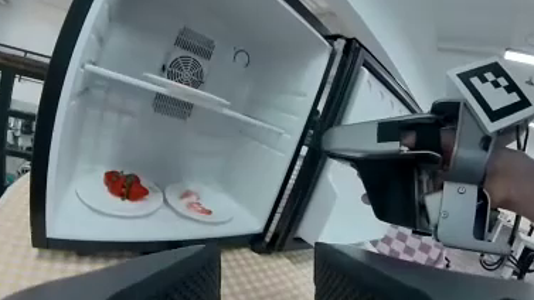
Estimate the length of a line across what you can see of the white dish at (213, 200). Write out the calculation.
Physical span ≈ 15.0 cm
Edges: (165, 193), (234, 210)
Span in the image = √((234 - 165)² + (210 - 193)²) = 71 px
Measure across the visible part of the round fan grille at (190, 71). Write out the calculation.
Physical span ≈ 8.0 cm
Edges: (168, 64), (203, 76)
Span in the image = √((203 - 168)² + (76 - 64)²) = 37 px
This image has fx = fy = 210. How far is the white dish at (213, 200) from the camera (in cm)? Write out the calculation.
Distance = focal length × physical span / span in the image = 210 × 15.0 / 71 = 44.4 cm
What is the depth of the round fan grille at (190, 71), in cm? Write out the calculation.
Distance = focal length × physical span / span in the image = 210 × 8.0 / 37 = 45.4 cm
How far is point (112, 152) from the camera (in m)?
0.396
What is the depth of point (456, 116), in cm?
13.4
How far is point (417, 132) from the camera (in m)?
0.156
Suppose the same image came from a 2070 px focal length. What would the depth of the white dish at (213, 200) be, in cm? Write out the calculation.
Distance = focal length × physical span / span in the image = 2070 × 15.0 / 71 = 437.3 cm
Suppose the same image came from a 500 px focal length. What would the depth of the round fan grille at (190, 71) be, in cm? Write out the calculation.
Distance = focal length × physical span / span in the image = 500 × 8.0 / 37 = 108.1 cm
